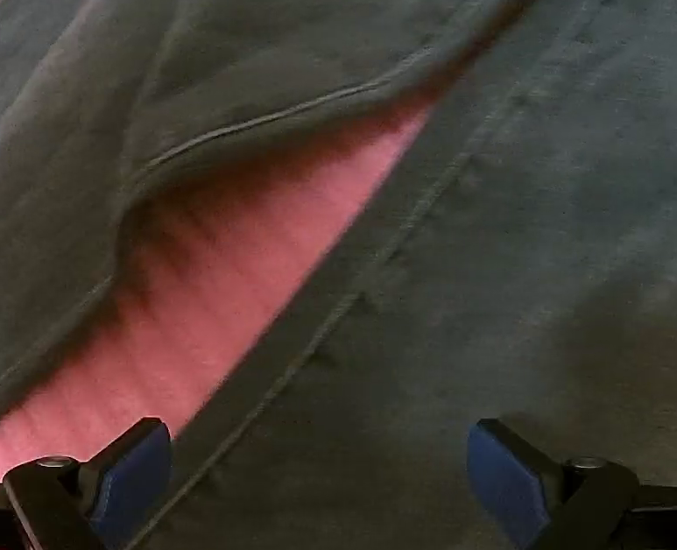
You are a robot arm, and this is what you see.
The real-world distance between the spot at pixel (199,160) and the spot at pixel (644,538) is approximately 167 mm.
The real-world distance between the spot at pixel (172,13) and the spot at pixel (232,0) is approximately 22 mm.
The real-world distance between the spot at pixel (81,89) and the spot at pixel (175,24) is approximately 41 mm.
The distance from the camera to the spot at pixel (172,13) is 206 mm.
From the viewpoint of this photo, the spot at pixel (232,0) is 202 mm away.
